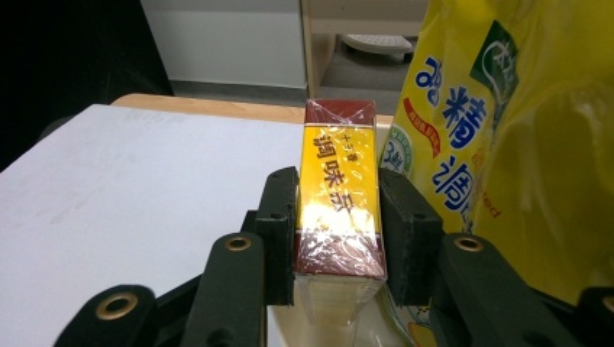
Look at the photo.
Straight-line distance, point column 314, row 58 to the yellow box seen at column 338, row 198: 141.8 centimeters.
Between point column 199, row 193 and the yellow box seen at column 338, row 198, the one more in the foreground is the yellow box seen at column 338, row 198.
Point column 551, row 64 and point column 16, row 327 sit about 33.1 centimeters from each other.
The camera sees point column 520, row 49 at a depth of 8.7 centimeters.
